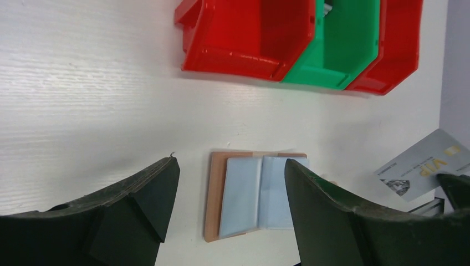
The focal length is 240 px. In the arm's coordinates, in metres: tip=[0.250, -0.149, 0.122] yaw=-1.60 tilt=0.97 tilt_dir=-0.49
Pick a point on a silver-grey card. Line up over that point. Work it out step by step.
Silver-grey card: at (438, 155)
Spot straight below the gripper: (173, 145)
Offset right in the picture ≈ 0.242 m
Offset up in the picture ≈ -0.010 m
Picture right, in the arm's axes = (cos(yaw), sin(yaw)) = (cos(-1.60), sin(-1.60)) = (-0.029, -1.000)
Picture up, in the arm's axes = (-sin(yaw), cos(yaw)) = (1.000, -0.029)
Move = offset right · picture right + offset up · picture up = 0.242 · (-0.029, -1.000) + (-0.010) · (1.000, -0.029) = (-0.017, -0.242) m
Goal = tip + move = (0.250, -0.149) + (-0.017, -0.242) = (0.233, -0.391) m
Length of the move = √((-0.017)² + (-0.242)²) = 0.243 m
Lined up before moving (within 0.02 m)? 0.243 ≥ 0.02, so no
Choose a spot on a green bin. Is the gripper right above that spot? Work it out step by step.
Green bin: at (341, 51)
Spot straight below the gripper: (173, 145)
Offset right in the picture ≈ 0.233 m
Offset up in the picture ≈ 0.126 m
Picture right, in the arm's axes = (cos(yaw), sin(yaw)) = (cos(-1.60), sin(-1.60)) = (-0.029, -1.000)
Picture up, in the arm's axes = (-sin(yaw), cos(yaw)) = (1.000, -0.029)
Move = offset right · picture right + offset up · picture up = 0.233 · (-0.029, -1.000) + 0.126 · (1.000, -0.029) = (0.119, -0.237) m
Goal = tip + move = (0.250, -0.149) + (0.119, -0.237) = (0.369, -0.386) m
Length of the move = √(0.119² + (-0.237)²) = 0.265 m
Lined up (within 0.02 m)? 0.265 ≥ 0.02, so no
